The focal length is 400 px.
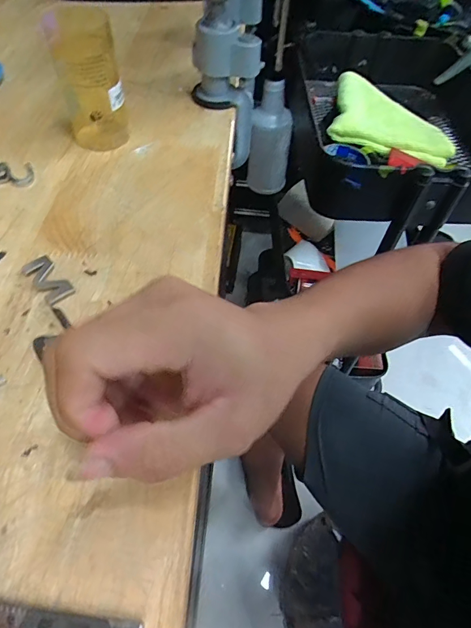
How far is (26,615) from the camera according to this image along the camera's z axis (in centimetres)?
17.1

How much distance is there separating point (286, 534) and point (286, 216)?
0.735 meters

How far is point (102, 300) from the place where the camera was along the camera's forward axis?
0.273 metres

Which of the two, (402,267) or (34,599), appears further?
(402,267)

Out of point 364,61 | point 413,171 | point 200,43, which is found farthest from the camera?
point 364,61

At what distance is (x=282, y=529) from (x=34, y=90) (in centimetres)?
95.8

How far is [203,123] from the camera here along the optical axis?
15.54 inches

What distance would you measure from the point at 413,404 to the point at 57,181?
1157mm

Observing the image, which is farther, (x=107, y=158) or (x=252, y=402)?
(x=107, y=158)

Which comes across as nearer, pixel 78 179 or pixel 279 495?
pixel 78 179

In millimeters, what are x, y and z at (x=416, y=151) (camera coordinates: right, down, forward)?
(279, -251, 617)

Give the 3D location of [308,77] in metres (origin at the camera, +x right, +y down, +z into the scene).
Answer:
(0.139, -0.453, 0.767)

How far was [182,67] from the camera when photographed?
45.9 cm

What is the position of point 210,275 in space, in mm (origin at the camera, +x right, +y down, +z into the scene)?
(-18, -28, 289)

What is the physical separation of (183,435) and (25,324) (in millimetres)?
159

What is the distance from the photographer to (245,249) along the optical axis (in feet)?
4.793

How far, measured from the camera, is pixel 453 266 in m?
0.345

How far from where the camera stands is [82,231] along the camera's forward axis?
1.014 ft

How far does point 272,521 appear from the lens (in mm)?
942

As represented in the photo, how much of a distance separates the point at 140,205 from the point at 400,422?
0.439 meters

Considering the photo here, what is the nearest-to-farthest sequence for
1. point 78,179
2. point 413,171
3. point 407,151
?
point 78,179
point 413,171
point 407,151

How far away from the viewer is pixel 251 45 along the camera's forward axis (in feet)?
1.224

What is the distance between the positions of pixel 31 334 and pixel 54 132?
0.760 ft
